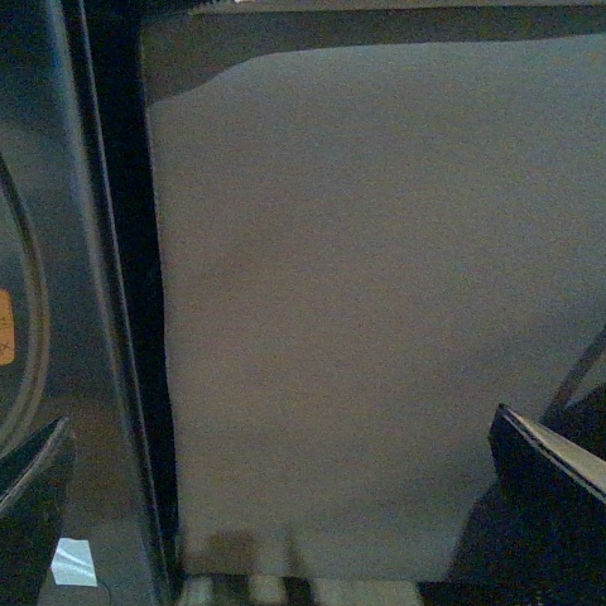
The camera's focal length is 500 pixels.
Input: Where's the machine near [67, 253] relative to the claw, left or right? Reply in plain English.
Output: I'd say left.
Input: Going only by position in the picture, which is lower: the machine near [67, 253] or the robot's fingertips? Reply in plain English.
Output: In the picture, the robot's fingertips appear lower than the machine near [67, 253].
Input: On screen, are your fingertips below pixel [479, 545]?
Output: No.
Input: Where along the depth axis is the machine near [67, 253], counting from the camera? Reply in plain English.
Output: Close to 27.6 cm.
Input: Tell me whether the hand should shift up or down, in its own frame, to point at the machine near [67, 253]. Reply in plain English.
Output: Go down.
